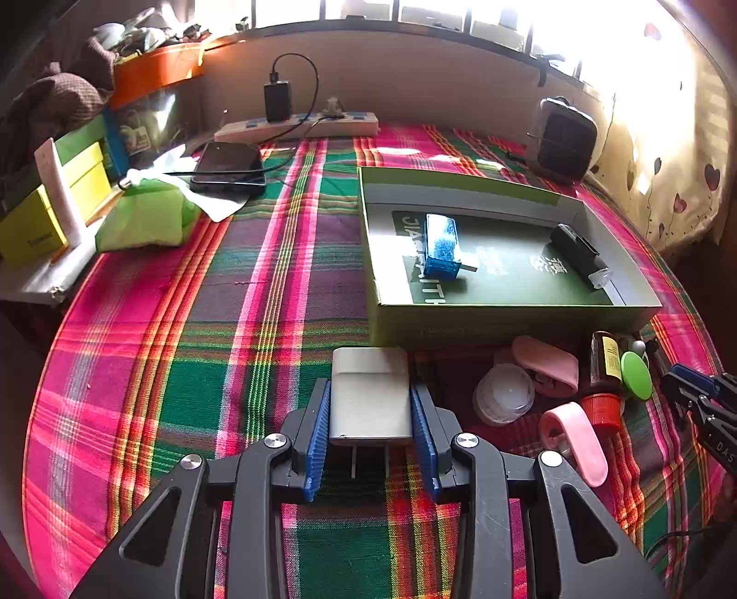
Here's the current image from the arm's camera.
Q: How far off is pixel (147, 160) from whoever took this picture?
A: 34.5 cm.
Q: How far off is pixel (229, 251) from whoever took this picture?
A: 18.9 cm.
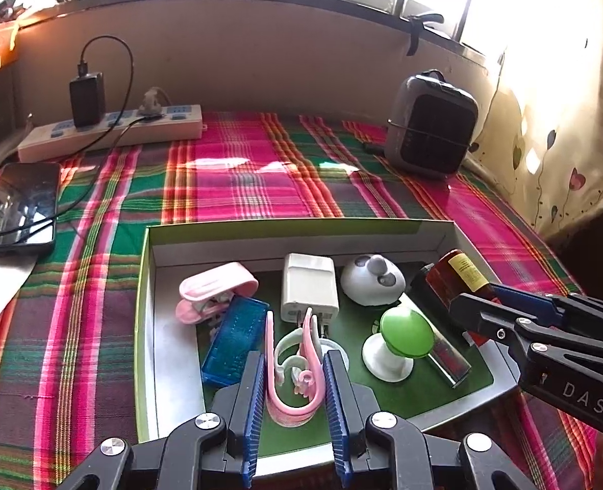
Q: How far off is pixel (107, 210) from whoever took this picture?
A: 23.1 cm.
Q: How far off is pixel (147, 443) from whoever took this picture?
A: 6.5 cm.
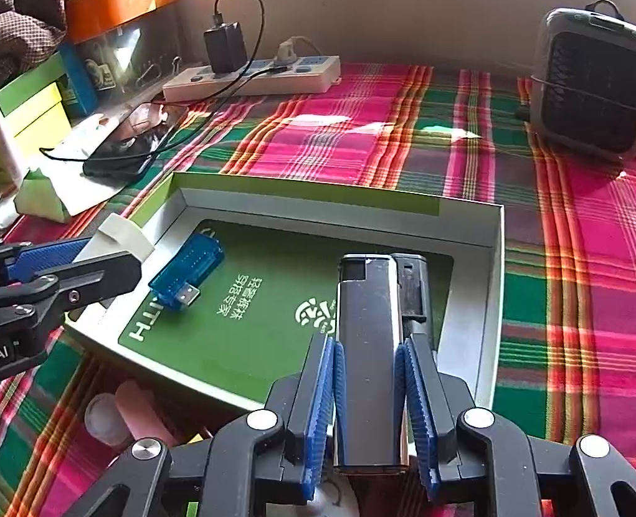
Q: How far off is pixel (555, 274) from whoever took this picture?
A: 20.7 cm.
Q: How far off is pixel (51, 392) from whoever took this picture?
A: 20.4 cm.
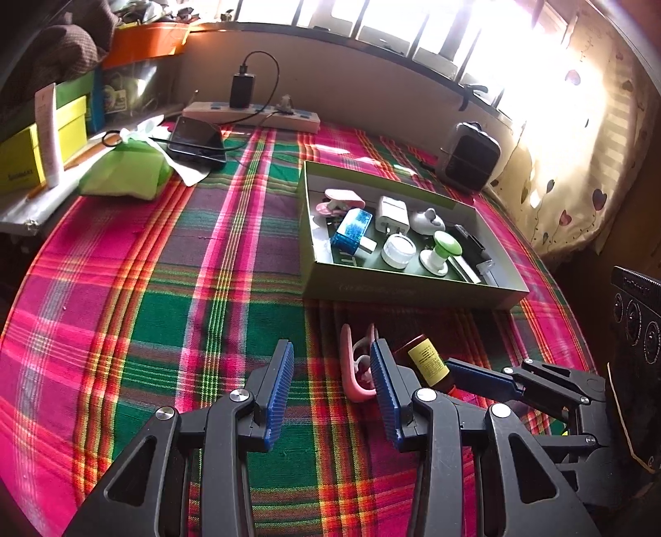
Q: How far off is pixel (508, 162) from whoever took this picture?
A: 53.8 cm.
Q: How far off is pixel (322, 381) from whoever took this picture?
A: 14.3 cm.
